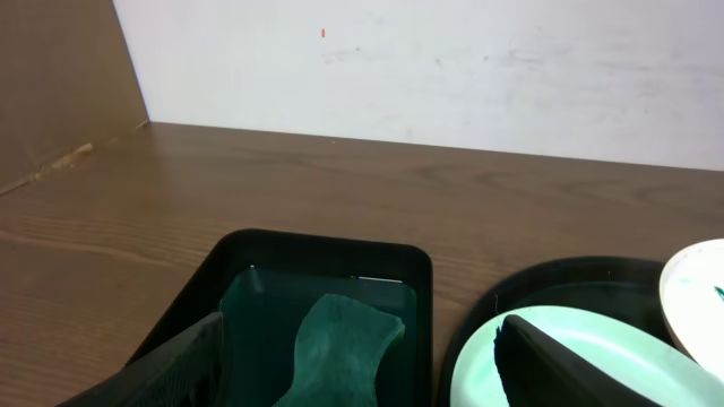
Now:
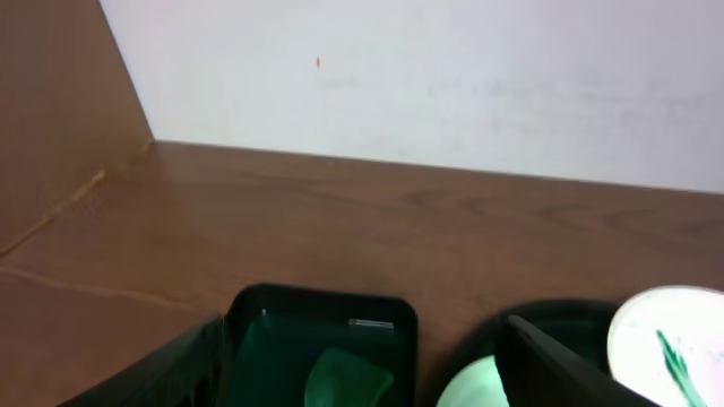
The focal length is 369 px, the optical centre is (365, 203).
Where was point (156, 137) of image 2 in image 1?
[152, 118]
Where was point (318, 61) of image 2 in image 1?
[323, 32]
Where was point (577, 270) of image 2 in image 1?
[607, 237]
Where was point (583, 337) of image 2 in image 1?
[624, 298]
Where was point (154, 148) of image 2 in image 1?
[148, 127]
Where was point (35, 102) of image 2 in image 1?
[23, 56]
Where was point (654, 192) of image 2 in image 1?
[679, 172]
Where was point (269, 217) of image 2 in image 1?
[265, 185]
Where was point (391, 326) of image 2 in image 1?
[400, 281]
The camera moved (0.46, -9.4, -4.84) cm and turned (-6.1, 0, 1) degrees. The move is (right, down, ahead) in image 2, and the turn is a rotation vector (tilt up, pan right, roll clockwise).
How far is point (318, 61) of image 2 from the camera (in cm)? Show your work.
In image 1: (323, 32)
Lens distortion: small
With the camera's turn undone = (323, 32) rotated by (6.1, 0, -1) degrees = (317, -18)
Disparity in y = -18 - 61 = -79 px
Pixels from centre = -18 - 203 = -221 px
Depth = (focal length · move down - pixels from centre · move ahead) / disparity = (369 · (-9.4) - (-221) · (-4.84)) / (-79) = (-3468.6 - 1069.64) / (-79) = -4538.24 / (-79) = 57.4 cm
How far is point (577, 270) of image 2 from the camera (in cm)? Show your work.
In image 1: (607, 237)
Lens distortion: small
With the camera's turn undone = (607, 237) rotated by (6.1, 0, -1) degrees = (606, 193)
Disparity in y = 193 - 270 = -77 px
Pixels from centre = 193 - 203 = -10 px
Depth = (focal length · move down - pixels from centre · move ahead) / disparity = (369 · (-9.4) - (-10) · (-4.84)) / (-77) = (-3468.6 - 48.4) / (-77) = -3517 / (-77) = 45.7 cm
